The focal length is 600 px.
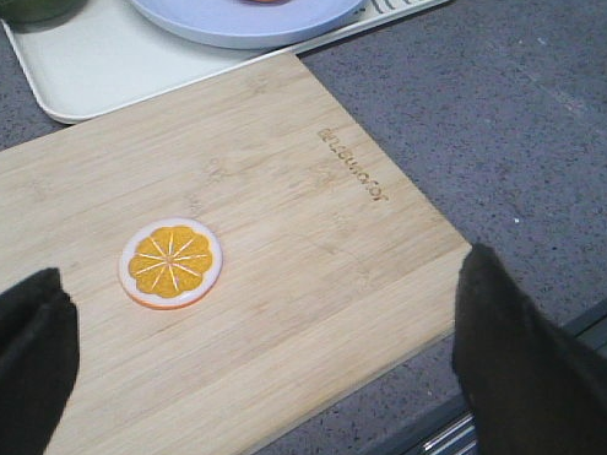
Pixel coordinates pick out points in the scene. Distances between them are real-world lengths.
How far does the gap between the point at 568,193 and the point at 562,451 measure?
347 mm

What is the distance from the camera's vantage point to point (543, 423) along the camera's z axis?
8.5cm

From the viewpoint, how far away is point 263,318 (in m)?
0.33

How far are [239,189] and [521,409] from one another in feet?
0.97

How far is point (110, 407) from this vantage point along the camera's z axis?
0.962ft

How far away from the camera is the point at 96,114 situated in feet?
1.33

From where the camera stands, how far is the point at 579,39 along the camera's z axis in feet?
1.60

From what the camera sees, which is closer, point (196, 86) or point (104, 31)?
point (196, 86)

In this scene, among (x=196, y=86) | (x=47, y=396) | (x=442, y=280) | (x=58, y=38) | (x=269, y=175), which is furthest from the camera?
(x=58, y=38)

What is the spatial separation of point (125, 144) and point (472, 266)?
12.83 inches

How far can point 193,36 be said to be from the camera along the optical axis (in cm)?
45.5

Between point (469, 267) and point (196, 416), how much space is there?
21.9 cm

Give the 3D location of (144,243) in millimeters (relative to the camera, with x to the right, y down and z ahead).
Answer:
(-91, 9, 343)

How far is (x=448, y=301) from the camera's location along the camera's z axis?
336 millimetres

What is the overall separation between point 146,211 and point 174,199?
0.02 metres

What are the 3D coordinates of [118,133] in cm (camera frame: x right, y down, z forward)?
(-12.4, -6.3, 39.6)

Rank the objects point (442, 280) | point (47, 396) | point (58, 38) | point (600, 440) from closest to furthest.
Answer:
point (600, 440) < point (47, 396) < point (442, 280) < point (58, 38)

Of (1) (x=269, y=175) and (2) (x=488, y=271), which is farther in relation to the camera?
(1) (x=269, y=175)

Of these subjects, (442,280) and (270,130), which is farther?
(270,130)

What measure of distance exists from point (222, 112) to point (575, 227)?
24.0 centimetres

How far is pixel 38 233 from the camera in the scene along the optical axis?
34.7 centimetres

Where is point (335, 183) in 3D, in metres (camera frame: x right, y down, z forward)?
(0.020, -0.028, 0.380)

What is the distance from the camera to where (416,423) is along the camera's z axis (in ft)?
1.01
